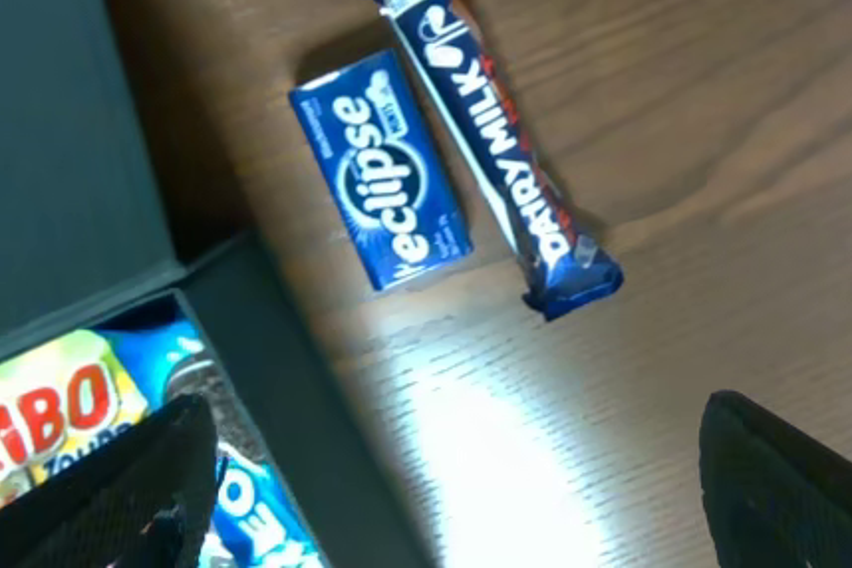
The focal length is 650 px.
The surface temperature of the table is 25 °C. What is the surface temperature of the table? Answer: The surface temperature of the table is 25 °C.
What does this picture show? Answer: It shows a Dairy Milk bar and a blue Eclipse mints box on a wooden surface, next to a dark box with more sweet packets inside.
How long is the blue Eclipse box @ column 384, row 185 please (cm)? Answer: 7.5
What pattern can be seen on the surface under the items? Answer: The surface has a wood grain pattern.
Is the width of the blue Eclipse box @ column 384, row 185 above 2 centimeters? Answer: yes
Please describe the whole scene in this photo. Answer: A blue Eclipse mints box and a Dairy Milk bar lie side by side on a brown wooden surface. On the left is a dark box holding a Haribo packet and a blue packet. Two dark gripper fingers reach in from the bottom corners, and a bright reflection shines on the wood between them.
